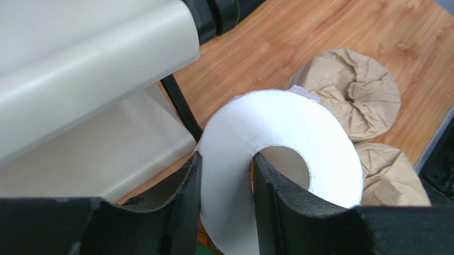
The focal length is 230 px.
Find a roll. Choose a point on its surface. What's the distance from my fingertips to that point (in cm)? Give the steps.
Where the fingertips would meet: at (229, 158), depth ≈ 14.9 cm
Roll: at (342, 76), depth ≈ 23.5 cm
Forward = object depth − fingertip depth = 23.5 − 14.9 = 8.6 cm
Right of the fingertips ≈ 11.6 cm
Down from the fingertips ≈ -7.3 cm
Total distance = √(forward² + right² + down²) = √(8.6² + 11.6² + (-7.3)²) = 16.2 cm
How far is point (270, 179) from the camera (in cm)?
9.8
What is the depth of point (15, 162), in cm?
25.2
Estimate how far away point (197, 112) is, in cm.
32.3
